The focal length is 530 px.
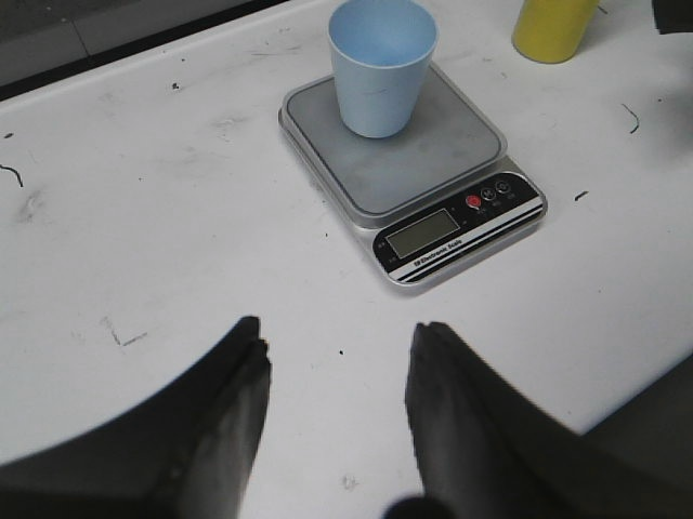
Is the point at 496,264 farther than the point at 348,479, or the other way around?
the point at 496,264

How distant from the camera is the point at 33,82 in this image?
0.495 m

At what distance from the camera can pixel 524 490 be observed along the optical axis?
6.9cm

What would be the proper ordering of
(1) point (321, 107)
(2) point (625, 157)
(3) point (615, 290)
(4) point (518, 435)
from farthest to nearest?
(2) point (625, 157), (1) point (321, 107), (3) point (615, 290), (4) point (518, 435)

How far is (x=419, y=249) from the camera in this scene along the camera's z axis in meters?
0.387

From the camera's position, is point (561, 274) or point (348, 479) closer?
point (348, 479)

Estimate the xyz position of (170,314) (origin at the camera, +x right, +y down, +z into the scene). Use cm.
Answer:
(-12.6, 5.6, 38.1)

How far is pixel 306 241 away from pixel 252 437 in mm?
307

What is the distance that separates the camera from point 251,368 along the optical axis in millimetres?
102

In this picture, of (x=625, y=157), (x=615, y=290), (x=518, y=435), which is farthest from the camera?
(x=625, y=157)

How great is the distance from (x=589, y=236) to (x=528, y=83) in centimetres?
17.1

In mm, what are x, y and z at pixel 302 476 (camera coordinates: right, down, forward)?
(-27, 148, 327)

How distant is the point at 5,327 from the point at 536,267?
0.386 metres

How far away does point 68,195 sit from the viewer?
0.433 metres

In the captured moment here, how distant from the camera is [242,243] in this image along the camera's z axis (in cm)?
41.2

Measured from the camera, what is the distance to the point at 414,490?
0.324m

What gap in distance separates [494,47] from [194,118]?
30.2 centimetres

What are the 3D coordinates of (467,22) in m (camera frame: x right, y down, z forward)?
(0.125, -0.222, 0.555)

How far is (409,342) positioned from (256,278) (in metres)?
0.122

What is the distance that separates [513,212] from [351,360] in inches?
6.59

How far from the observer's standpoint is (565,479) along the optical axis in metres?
0.066

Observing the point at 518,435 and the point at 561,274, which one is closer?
the point at 518,435

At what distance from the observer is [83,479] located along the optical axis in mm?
62
